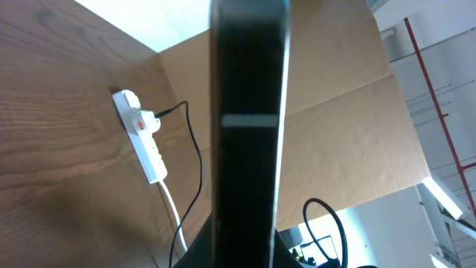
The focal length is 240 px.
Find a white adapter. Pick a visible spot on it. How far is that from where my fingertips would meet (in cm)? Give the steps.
Where the fingertips would meet: at (237, 219), depth ≈ 9.5 cm
White adapter: at (141, 123), depth ≈ 48.6 cm
Ahead = object depth - fingertip depth = 48.6 - 9.5 = 39.1 cm
Right of the fingertips ≈ -19.7 cm
Down from the fingertips ≈ -5.6 cm
Straight-line distance = sqrt(ahead^2 + right^2 + down^2) = sqrt(39.1^2 + (-19.7)^2 + (-5.6)^2) = 44.1 cm
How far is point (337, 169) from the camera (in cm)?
88.7
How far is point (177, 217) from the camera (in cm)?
54.0
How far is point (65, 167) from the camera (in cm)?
32.0
